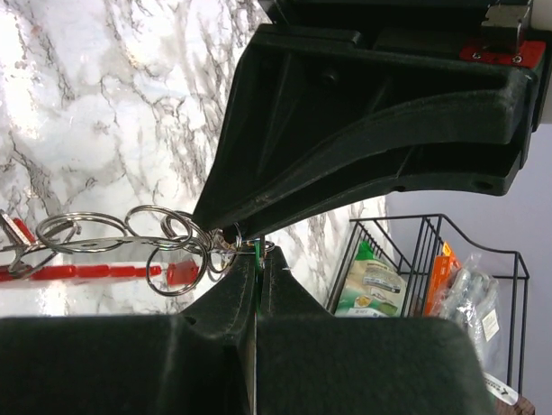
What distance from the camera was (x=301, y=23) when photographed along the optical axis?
13.6 cm

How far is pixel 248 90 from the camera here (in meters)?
0.14

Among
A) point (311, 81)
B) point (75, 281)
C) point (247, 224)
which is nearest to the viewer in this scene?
point (311, 81)

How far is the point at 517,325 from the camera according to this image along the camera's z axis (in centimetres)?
59.7

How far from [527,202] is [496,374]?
11.44 inches

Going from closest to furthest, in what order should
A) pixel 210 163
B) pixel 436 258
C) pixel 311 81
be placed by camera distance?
pixel 311 81 < pixel 210 163 < pixel 436 258

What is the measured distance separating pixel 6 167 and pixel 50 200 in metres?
0.04

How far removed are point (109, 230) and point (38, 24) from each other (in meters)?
0.21

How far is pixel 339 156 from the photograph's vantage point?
0.391 feet

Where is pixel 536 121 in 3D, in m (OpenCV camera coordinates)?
(0.087, -0.029, 0.117)

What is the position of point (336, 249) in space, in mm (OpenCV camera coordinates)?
(107, 74, 625)

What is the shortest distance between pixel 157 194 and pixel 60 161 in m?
0.10

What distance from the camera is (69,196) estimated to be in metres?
0.35

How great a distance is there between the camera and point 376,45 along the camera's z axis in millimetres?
113

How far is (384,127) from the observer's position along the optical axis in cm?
10.5

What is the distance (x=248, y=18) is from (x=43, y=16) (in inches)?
11.39

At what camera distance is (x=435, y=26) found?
0.342 feet

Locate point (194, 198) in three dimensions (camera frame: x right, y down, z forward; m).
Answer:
(-0.102, -0.011, 0.445)

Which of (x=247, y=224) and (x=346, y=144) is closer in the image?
(x=346, y=144)

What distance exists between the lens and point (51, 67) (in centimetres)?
35.1

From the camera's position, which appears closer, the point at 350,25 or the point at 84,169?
the point at 350,25

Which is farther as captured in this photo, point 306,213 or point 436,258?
point 436,258

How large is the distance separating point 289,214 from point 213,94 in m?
0.38
